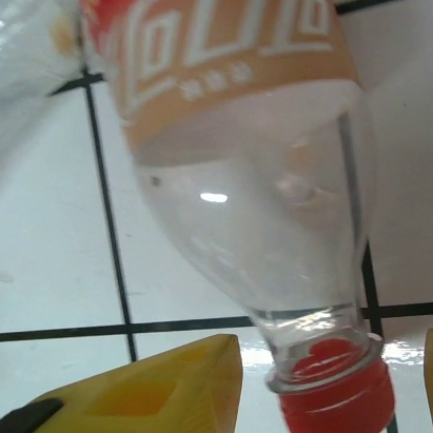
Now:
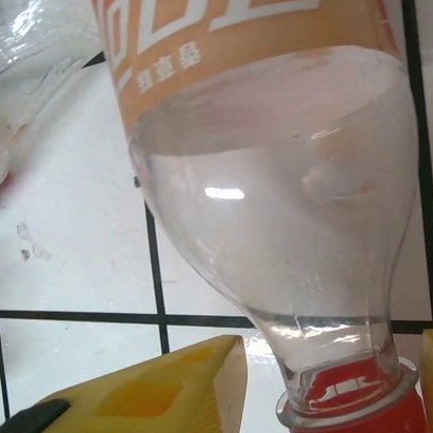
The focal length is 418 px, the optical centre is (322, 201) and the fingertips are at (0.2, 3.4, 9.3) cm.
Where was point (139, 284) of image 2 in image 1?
[104, 298]
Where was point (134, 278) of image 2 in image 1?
[99, 293]
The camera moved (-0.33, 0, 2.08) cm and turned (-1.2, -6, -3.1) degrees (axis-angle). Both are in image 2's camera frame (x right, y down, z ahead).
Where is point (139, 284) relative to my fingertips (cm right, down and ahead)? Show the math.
Same point in image 1: (104, 298)
Lens distortion: small, but the parallax is too slight for a reliable depth
Depth by eye ≈ 15.5 cm
Right of the camera = (x − centre x) × depth / focal length = (139 − 322) × 15.5 / 418 = -6.8 cm
Down from the camera = (y − centre y) × depth / focal length = (284 − 201) × 15.5 / 418 = 3.1 cm
Offset = (right, down, depth) − fingertips = (-6.8, 3.1, 15.5) − (0.2, 3.4, 9.3) = (-7.0, -0.3, 6.2) cm
Between the fingers? no
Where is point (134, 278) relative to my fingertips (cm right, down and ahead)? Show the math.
Same point in image 1: (99, 293)
Lens distortion: small
Corrected for the turn = (99, 293) rotated by (1.2, 6, 3.1) degrees = (149, 269)
Parallax in x = 149 − 134 = 15 px
Pixels from centre = 149 − 322 = -173 px
Depth = (focal length × move right − pixels from centre × move ahead) / parallax = (418 × (-0.33) − (-173) × 2.08) / 15 = (-137.94 − (-359.84)) / 15 = 221.9 / 15 = 14.8 cm
Right of the camera = (x − centre x) × depth / focal length = (134 − 322) × 14.8 / 418 = -6.7 cm
Down from the camera = (y − centre y) × depth / focal length = (278 − 201) × 14.8 / 418 = 2.7 cm
Offset = (right, down, depth) − fingertips = (-6.7, 2.7, 14.8) − (0.2, 3.4, 9.3) = (-6.9, -0.7, 5.5) cm
Between the fingers? no
